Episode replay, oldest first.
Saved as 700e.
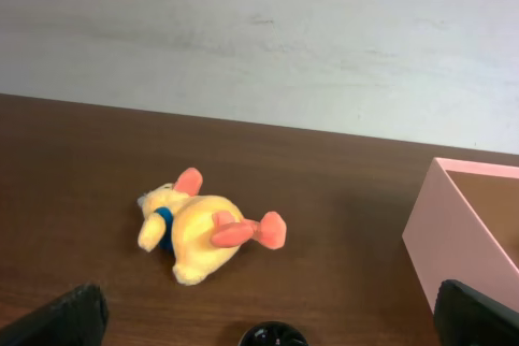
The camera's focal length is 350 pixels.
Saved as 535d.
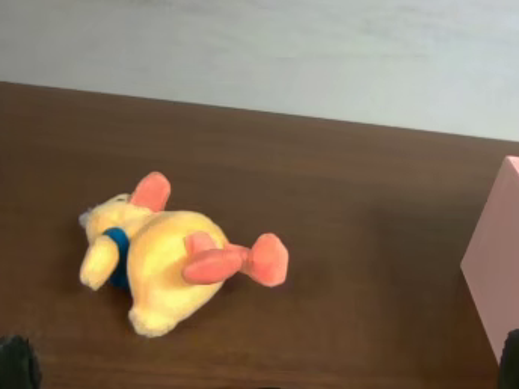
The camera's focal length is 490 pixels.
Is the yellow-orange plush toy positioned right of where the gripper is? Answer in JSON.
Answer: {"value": false}
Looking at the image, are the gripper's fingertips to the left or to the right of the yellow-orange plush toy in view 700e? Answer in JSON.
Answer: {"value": "right"}
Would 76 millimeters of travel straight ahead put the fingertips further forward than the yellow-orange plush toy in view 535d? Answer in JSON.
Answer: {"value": false}
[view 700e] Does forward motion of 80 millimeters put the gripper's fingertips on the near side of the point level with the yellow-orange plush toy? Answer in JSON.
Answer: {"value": true}
